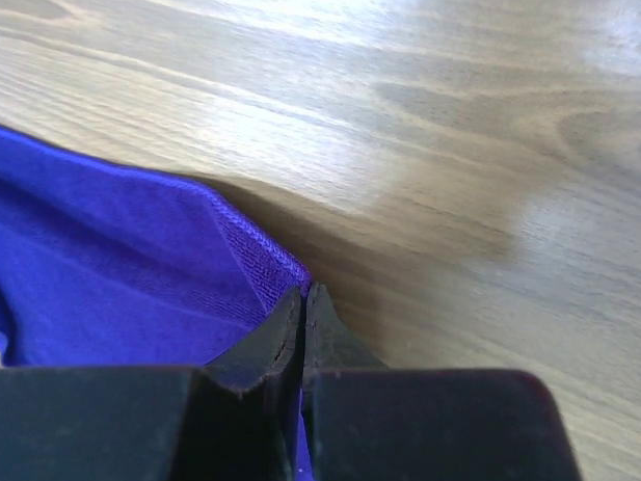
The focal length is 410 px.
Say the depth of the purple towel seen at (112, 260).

0.245 metres or so.

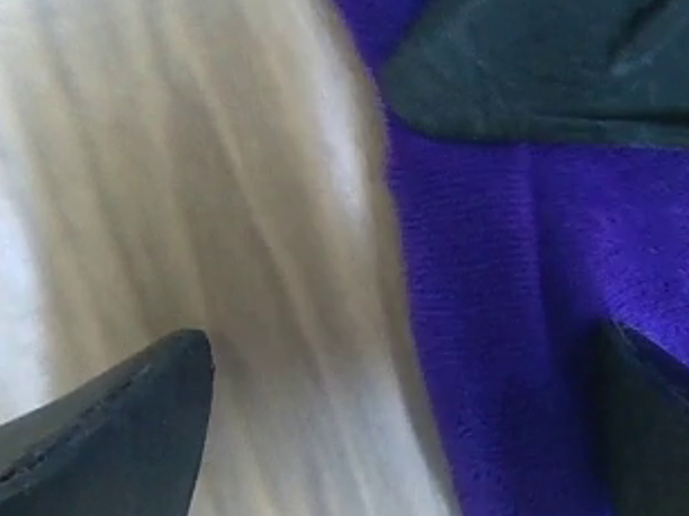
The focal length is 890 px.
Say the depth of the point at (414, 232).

0.142 metres or so.

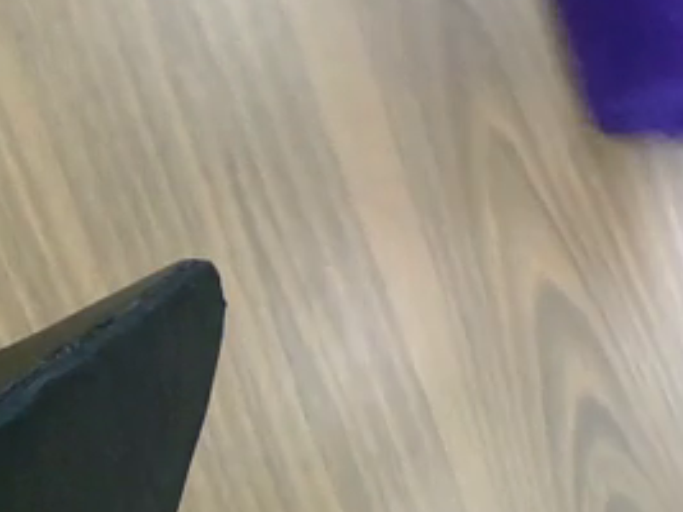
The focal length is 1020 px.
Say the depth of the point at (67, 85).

0.301 metres or so.

